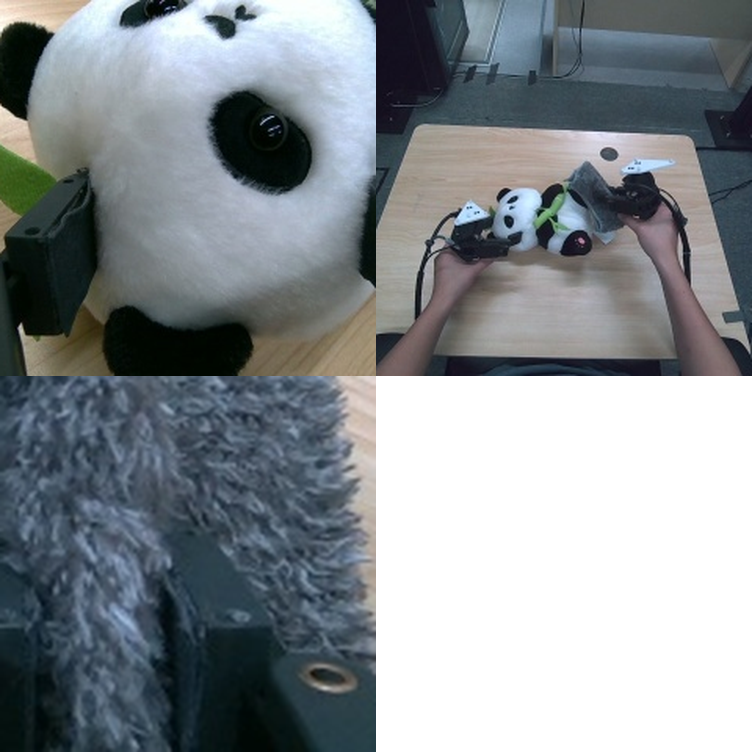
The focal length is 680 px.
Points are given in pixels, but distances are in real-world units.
straight-line distance the spot at (x=1, y=514) to the spot at (x=160, y=638):
2.6 cm
the spot at (x=178, y=685) observed depth:
8.3 cm
point-to-point distance the spot at (x=72, y=697)–the spot at (x=343, y=716):
2.9 cm
the spot at (x=215, y=676) to the spot at (x=318, y=706) dist:
1.2 cm
